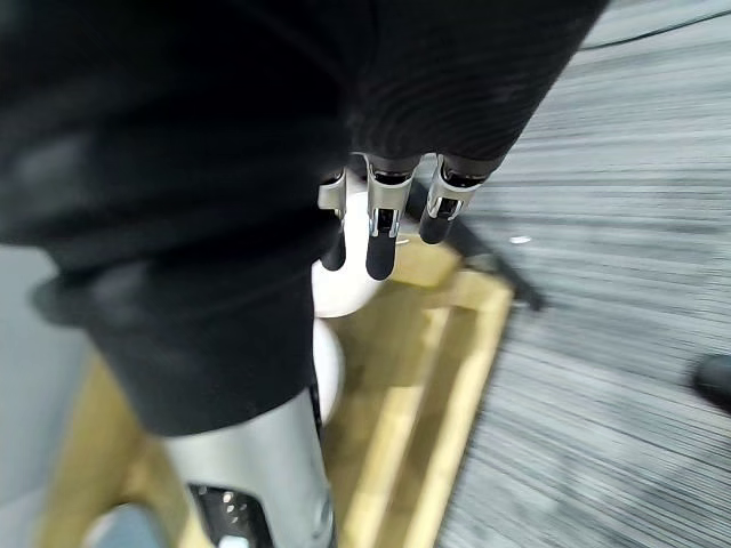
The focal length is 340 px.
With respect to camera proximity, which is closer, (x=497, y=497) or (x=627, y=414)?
(x=627, y=414)

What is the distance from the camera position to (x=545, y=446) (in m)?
0.51

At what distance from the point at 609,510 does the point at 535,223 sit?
1.406ft

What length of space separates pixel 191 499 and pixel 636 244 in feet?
2.02

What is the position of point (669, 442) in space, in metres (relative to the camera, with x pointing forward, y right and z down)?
(0.424, 0.399, 0.193)

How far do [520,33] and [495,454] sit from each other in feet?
2.05

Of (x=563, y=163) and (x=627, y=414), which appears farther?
(x=563, y=163)

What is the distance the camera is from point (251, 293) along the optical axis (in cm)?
5.0

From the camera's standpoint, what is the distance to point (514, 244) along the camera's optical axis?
595mm

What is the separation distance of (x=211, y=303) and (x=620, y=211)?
62.8cm

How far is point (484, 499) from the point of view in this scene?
0.55m

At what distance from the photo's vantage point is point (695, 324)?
1.408 feet

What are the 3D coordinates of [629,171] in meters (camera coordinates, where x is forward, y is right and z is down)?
(0.504, 0.411, -0.175)

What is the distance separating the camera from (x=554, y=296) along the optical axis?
54.0 centimetres

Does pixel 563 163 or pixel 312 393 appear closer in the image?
pixel 312 393

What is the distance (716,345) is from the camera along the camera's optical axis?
412mm

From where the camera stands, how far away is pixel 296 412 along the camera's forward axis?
0.06 meters

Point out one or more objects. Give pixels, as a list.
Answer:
- white slipper (344, 287)
